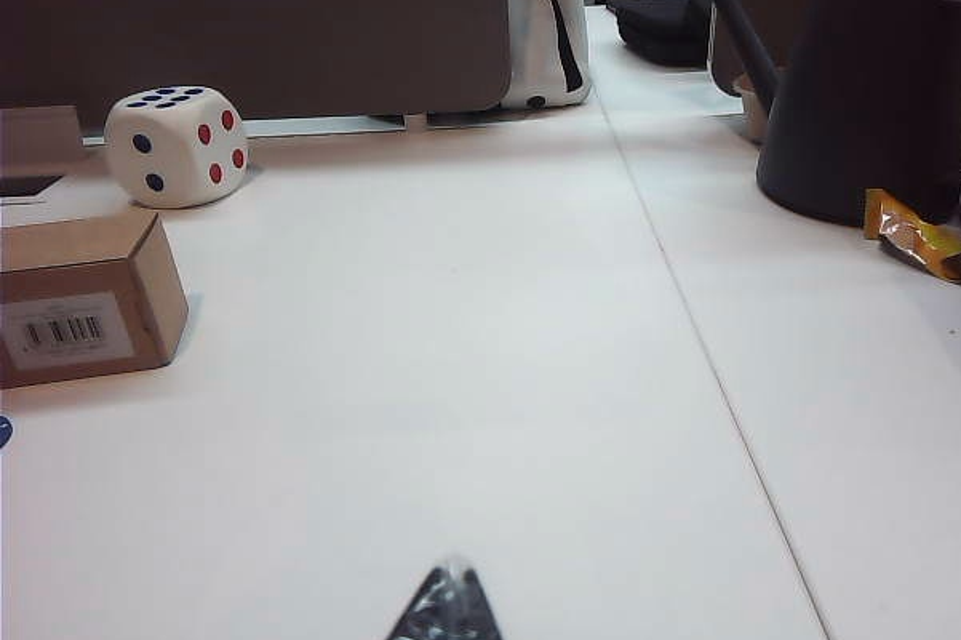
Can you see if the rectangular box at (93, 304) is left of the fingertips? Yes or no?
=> Yes.
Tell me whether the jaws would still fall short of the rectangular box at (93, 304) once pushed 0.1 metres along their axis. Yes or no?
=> Yes.
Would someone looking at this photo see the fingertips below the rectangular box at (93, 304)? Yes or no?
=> Yes.
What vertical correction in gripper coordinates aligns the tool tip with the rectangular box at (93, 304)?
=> Down: 0.123 metres.
